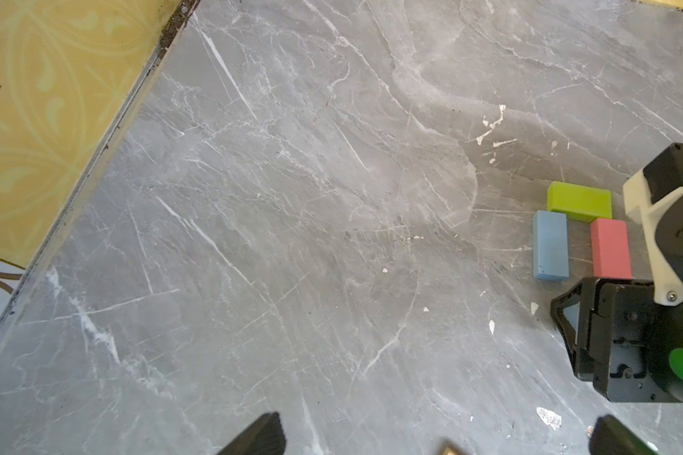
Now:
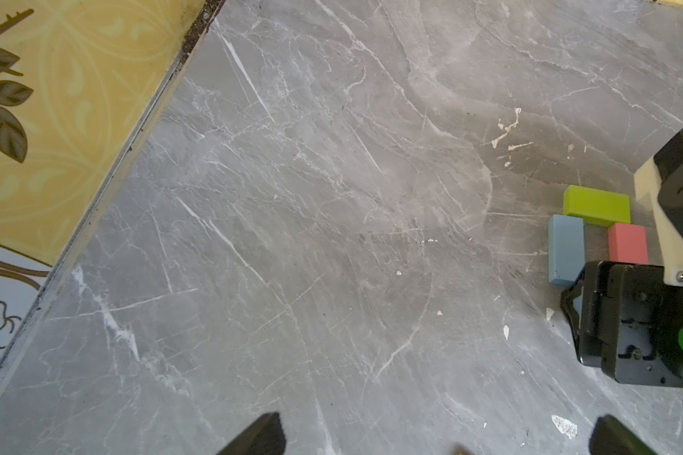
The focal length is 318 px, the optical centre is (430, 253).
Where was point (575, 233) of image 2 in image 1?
[559, 229]
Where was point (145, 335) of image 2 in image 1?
[125, 337]
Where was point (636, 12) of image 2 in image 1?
[618, 10]
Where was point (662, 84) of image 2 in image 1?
[643, 81]
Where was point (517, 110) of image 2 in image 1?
[501, 107]
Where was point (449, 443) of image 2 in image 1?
[436, 438]
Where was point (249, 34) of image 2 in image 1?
[230, 29]
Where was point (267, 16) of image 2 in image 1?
[248, 10]
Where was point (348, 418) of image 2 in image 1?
[335, 416]
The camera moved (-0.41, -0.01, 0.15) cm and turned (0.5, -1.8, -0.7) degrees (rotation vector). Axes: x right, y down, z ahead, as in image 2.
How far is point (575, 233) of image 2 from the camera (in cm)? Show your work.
Same point in image 1: (559, 229)
Lens distortion: small
Corrected for the turn = (559, 229) rotated by (-0.5, 1.8, 0.7) degrees = (571, 233)
Parallax in x = 571 − 575 = -4 px, too small to triangulate
Depth by eye ≈ 29.6 cm
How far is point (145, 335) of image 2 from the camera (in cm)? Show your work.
Same point in image 1: (125, 337)
Lens distortion: small
Corrected for the turn = (125, 337) rotated by (-0.5, 1.8, 0.7) degrees = (142, 334)
Parallax in x = 142 − 145 = -3 px, too small to triangulate
Depth by eye ≈ 26.1 cm
